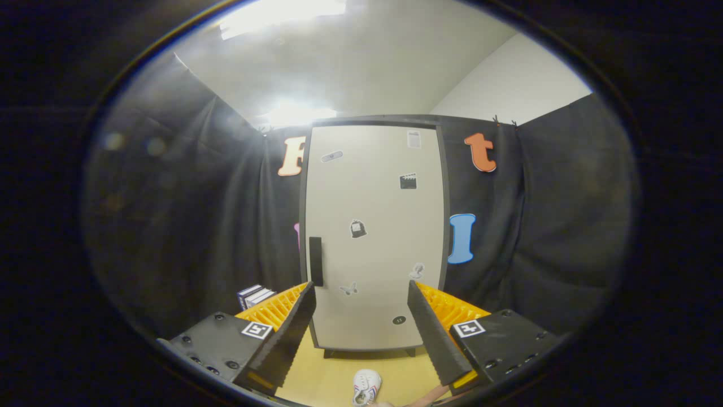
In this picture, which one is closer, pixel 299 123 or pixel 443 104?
pixel 299 123

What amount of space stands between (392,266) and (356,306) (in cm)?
16.3

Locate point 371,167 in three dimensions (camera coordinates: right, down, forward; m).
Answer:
(0.013, -0.122, 0.446)

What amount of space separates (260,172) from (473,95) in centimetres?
231.3

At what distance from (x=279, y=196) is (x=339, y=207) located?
764 millimetres

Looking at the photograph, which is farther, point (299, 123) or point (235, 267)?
point (299, 123)

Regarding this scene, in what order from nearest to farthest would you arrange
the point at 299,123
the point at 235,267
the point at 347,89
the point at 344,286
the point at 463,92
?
the point at 344,286 → the point at 235,267 → the point at 299,123 → the point at 463,92 → the point at 347,89

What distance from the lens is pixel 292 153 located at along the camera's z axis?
1.083m

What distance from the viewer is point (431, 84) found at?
194.6 centimetres

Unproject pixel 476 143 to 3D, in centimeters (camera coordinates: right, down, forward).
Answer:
(67.9, -47.9, 93.1)

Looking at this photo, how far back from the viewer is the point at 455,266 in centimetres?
94.3

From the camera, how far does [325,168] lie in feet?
1.465

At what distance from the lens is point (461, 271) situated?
934mm

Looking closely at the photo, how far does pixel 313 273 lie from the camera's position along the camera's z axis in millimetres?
423

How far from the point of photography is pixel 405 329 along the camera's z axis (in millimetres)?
436

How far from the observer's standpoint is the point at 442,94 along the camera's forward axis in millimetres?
2163

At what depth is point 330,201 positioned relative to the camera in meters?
0.443

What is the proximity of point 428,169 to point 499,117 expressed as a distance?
1145mm

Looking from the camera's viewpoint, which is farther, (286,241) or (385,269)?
(286,241)

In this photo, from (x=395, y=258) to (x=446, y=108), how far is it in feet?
9.153

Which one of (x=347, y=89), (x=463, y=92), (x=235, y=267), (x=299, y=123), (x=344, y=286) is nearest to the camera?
(x=344, y=286)

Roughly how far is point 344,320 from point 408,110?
137.88 inches

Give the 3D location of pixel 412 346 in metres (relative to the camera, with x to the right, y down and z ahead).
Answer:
(0.150, 0.509, 0.435)
